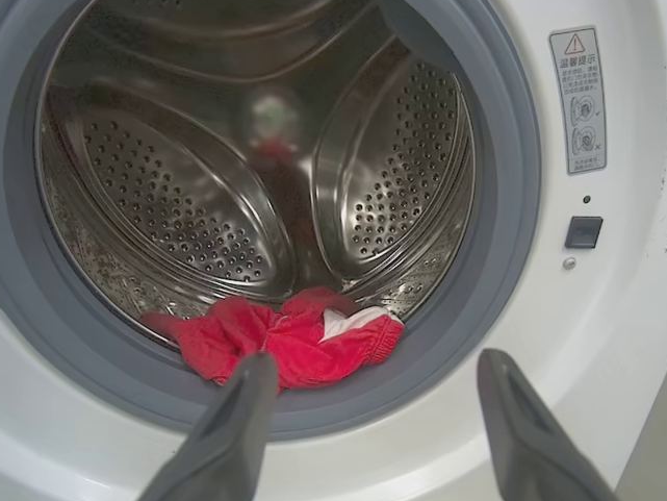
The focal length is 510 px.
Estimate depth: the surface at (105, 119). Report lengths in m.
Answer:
approx. 0.605 meters
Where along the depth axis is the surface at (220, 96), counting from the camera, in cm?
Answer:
approx. 60.5 centimeters
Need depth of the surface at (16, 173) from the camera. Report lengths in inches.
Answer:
approx. 11.3 inches
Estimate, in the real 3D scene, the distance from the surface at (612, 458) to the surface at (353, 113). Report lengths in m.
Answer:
approx. 0.444 meters
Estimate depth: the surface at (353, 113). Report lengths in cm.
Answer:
approx. 60.5 centimeters
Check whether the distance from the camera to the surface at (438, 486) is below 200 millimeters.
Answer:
nope
